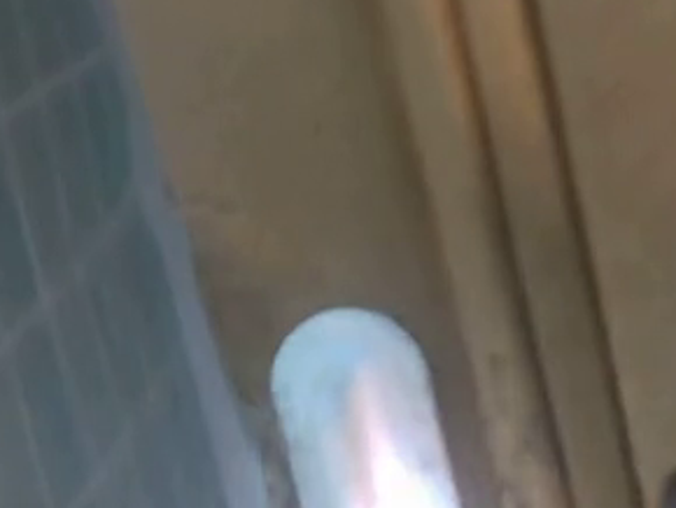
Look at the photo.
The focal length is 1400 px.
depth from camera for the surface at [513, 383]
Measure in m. 0.131 m
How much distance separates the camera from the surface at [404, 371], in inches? 5.2 in
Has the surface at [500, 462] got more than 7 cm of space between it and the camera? yes
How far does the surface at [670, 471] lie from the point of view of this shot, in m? 0.128 m
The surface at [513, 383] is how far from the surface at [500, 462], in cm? 0.9 cm
